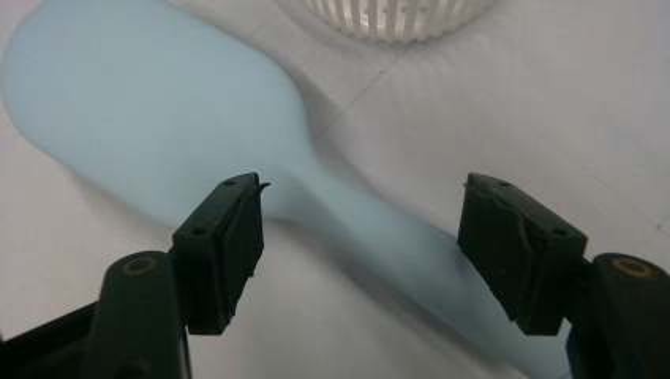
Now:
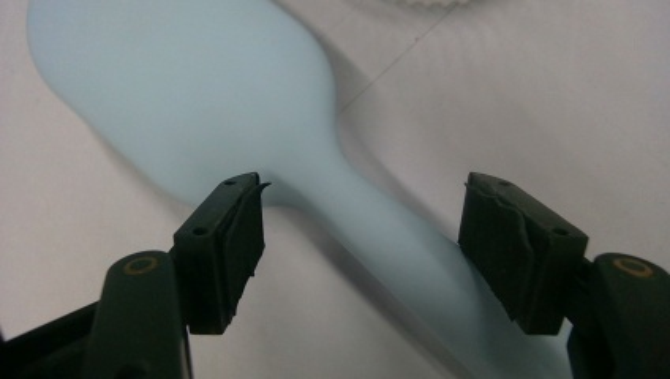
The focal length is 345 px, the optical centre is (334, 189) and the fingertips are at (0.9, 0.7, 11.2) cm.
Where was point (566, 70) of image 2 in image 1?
[513, 98]
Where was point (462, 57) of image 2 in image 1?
[422, 88]
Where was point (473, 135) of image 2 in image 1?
[438, 155]
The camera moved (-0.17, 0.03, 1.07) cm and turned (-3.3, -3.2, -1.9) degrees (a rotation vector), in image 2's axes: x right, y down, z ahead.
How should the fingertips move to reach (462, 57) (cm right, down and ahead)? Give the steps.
Match in image 1: (422, 88)
Lens distortion: small
With the camera's turn undone = (422, 88) rotated by (3.3, 3.2, 1.9) degrees = (448, 68)
Shift in x = 448 - 462 = -14 px
Pixels from centre = 448 - 334 = 114 px
Depth = (focal length · move right - pixels from centre · move ahead) / shift = (345 · (-0.17) - 114 · 1.07) / (-14) = (-58.65 - 121.98) / (-14) = -180.63 / (-14) = 12.9 cm
Right of the camera = (x - centre x) · depth / focal length = (462 - 334) · 12.9 / 345 = 4.8 cm
Down from the camera = (y - centre y) · depth / focal length = (57 - 189) · 12.9 / 345 = -4.9 cm
From the fingertips = (right, down, depth) - fingertips = (4.8, -4.9, 12.9) - (0.9, 0.7, 11.2) = (3.9, -5.6, 1.7) cm
Between the fingers? no
